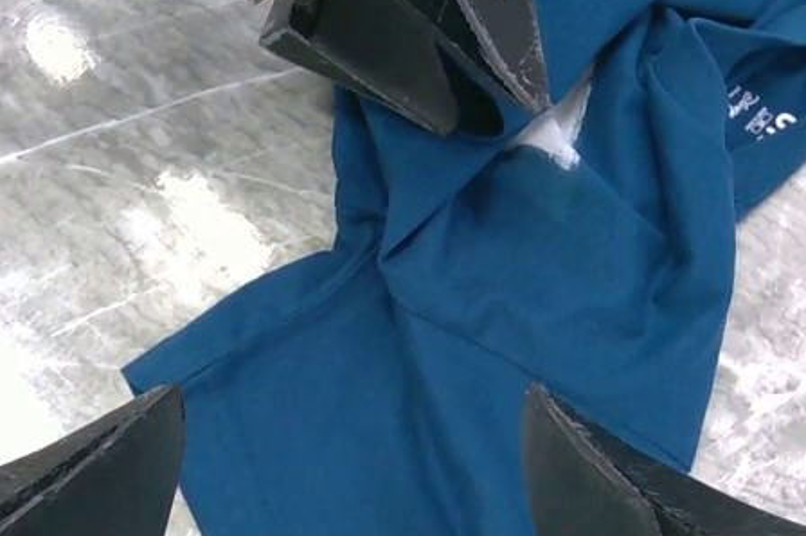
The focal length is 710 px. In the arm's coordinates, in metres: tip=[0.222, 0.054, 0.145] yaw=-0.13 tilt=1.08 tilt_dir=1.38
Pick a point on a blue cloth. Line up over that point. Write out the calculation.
Blue cloth: pixel (357, 380)
Where the gripper would land: (324, 433)
Error right in the picture ≈ 0.012 m
Error up in the picture ≈ 0.021 m
Picture right, in the arm's axes = (cos(yaw), sin(yaw)) = (cos(-0.13), sin(-0.13)) = (0.992, -0.130)
Picture up, in the arm's axes = (-sin(yaw), cos(yaw)) = (0.130, 0.992)
Move = error right × picture right + error up × picture up = 0.012 × (0.992, -0.130) + 0.021 × (0.130, 0.992) = (0.015, 0.019) m
Goal = tip + move = (0.222, 0.054) + (0.015, 0.019) = (0.237, 0.073) m
Distance to move = √(0.015² + 0.019²) = 0.024 m
Lined up before the move (within 0.02 m)? 0.024 ≥ 0.02, so no
